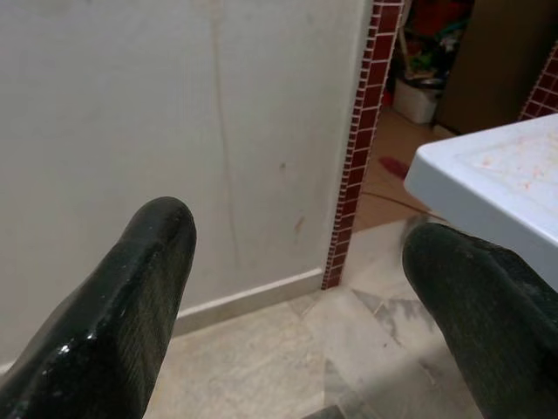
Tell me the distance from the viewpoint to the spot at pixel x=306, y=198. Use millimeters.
863 millimeters.
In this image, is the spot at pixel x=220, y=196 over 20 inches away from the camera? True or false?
True.
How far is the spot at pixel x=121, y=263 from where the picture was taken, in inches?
2.6 inches.
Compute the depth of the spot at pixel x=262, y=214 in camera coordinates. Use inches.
32.7 inches.
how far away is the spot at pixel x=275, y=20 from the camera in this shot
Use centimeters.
60.4 centimeters.
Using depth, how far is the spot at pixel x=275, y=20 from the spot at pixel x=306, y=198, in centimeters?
40.2 centimeters.
